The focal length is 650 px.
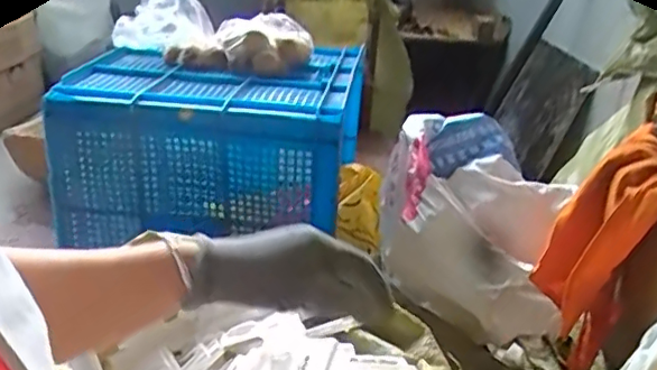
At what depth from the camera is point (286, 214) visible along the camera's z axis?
107.0cm

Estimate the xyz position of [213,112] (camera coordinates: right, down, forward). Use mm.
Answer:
(-176, -111, 996)

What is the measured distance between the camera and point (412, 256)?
40.40 inches

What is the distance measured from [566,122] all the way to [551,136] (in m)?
0.068

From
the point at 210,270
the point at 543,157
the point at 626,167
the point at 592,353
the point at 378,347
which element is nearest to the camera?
the point at 210,270

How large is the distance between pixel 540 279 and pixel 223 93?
0.585 metres

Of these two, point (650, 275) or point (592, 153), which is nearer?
point (650, 275)

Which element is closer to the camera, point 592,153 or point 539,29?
point 592,153

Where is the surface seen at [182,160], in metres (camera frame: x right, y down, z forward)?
(-0.235, -0.039, 1.045)

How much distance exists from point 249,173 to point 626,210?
554mm

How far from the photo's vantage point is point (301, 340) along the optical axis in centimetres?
67.4

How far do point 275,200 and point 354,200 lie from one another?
0.320 m

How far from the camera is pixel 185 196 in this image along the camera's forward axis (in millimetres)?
1070

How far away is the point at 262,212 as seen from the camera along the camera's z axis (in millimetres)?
1070

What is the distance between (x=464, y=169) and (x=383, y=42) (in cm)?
84.1

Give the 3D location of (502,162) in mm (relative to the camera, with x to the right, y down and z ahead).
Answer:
(285, -38, 1066)

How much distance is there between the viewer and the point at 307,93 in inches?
43.44

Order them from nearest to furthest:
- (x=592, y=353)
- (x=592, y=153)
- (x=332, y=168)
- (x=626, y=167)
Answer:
(x=626, y=167) < (x=332, y=168) < (x=592, y=353) < (x=592, y=153)

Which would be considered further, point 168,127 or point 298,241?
point 168,127

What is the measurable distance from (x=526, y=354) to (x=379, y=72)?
87.9 cm

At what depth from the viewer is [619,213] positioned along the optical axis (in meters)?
0.821

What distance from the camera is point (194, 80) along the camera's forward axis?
3.774 feet

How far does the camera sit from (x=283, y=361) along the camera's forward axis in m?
0.669
